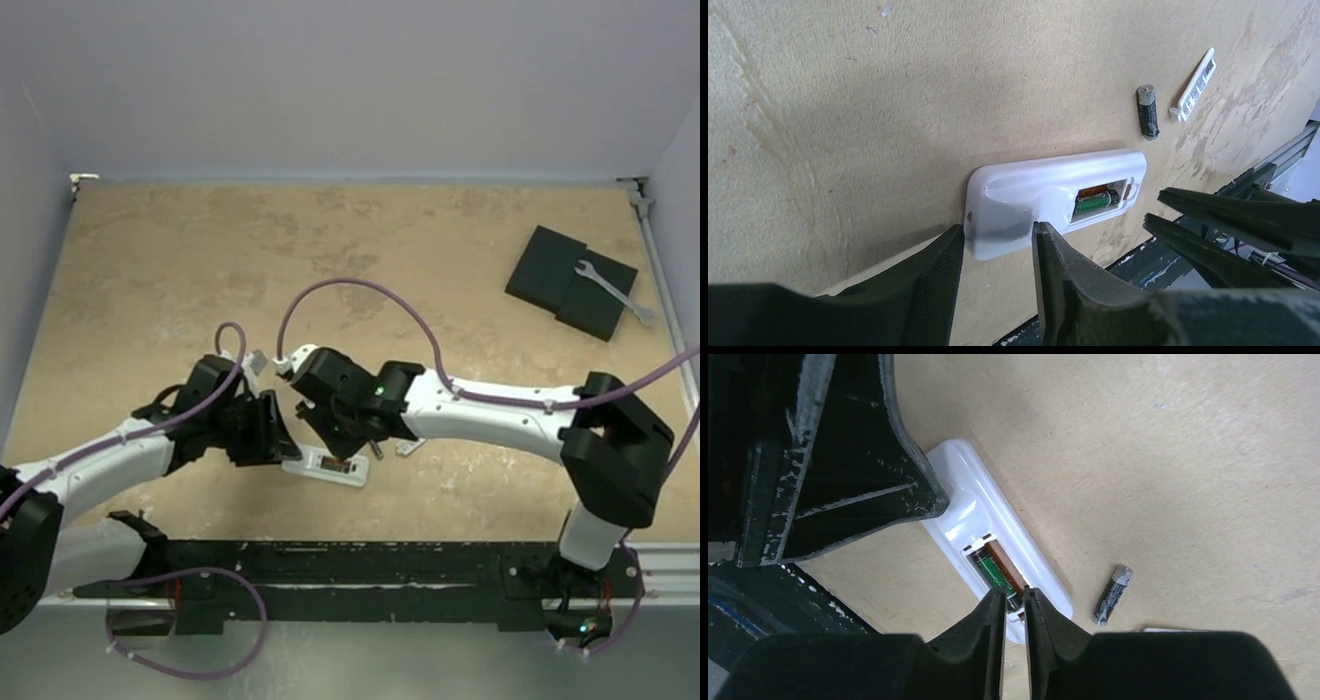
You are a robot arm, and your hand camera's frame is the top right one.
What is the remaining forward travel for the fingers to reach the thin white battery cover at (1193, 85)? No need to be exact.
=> 0.12m from the fingertips.
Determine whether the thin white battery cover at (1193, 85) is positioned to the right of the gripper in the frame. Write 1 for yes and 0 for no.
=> 1
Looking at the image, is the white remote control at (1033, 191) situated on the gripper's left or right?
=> Right for the white remote control at (1033, 191).
